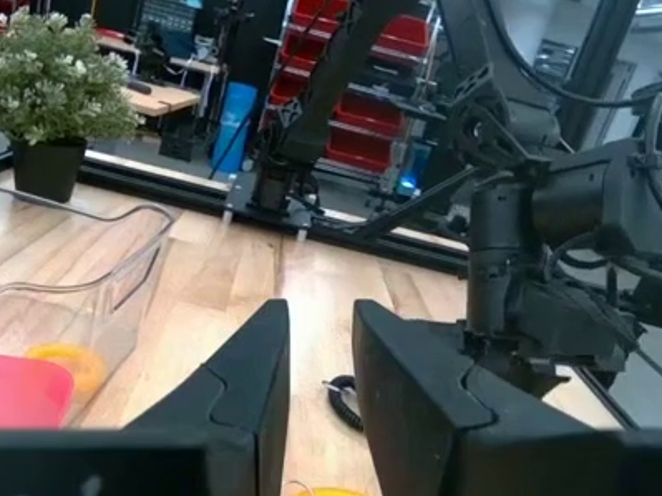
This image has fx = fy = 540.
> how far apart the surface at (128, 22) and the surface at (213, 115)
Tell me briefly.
I'd say 3 feet.
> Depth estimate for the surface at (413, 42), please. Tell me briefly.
Roughly 12 feet from the viewpoint.
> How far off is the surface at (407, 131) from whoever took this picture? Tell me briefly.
Estimated at 12 feet.
